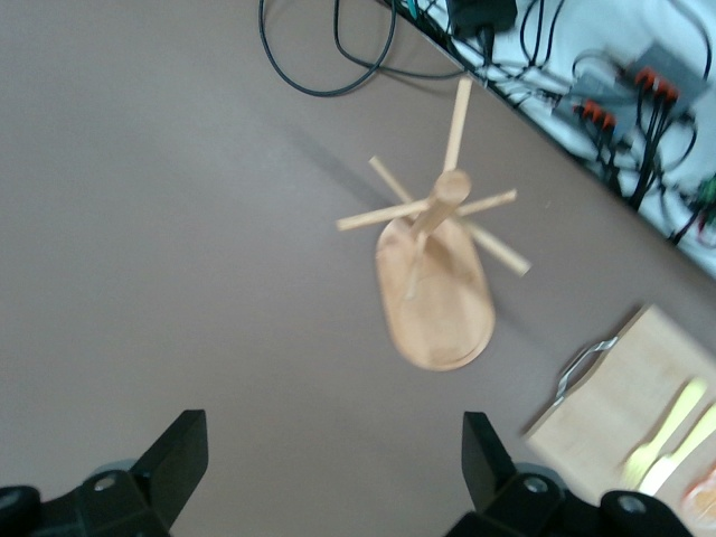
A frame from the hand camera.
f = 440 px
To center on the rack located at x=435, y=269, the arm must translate right.
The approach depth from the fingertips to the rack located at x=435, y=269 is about 42.4 cm.
